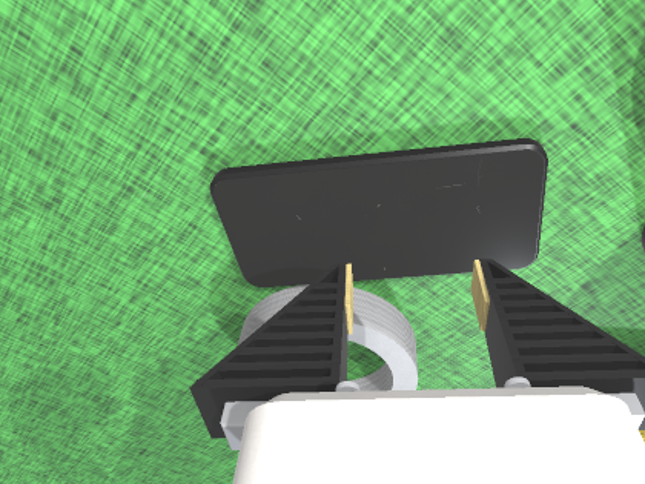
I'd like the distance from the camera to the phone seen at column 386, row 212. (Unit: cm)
22.1 cm
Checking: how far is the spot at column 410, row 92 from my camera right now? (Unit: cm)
19.1 cm
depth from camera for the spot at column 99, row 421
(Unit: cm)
38.2 cm
